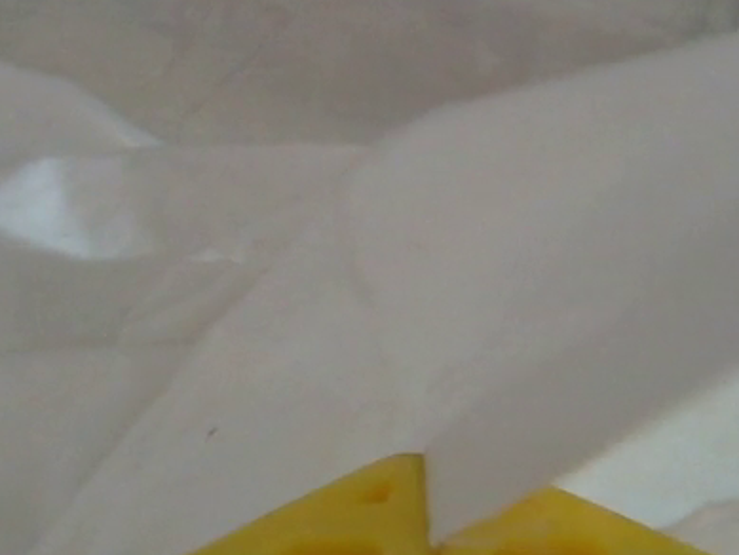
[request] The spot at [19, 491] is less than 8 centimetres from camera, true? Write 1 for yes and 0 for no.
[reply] 0
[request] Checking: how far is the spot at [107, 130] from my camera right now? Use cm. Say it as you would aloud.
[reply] Twenty-six centimetres.
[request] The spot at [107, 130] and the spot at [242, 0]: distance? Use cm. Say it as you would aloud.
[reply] Eight centimetres.
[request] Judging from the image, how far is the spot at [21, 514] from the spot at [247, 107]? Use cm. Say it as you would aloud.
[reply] Sixteen centimetres.
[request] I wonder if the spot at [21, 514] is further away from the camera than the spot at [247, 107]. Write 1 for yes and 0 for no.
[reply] 0
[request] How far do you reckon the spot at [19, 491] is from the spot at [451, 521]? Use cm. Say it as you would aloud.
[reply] Fourteen centimetres.
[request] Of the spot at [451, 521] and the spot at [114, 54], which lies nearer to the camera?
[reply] The spot at [451, 521].
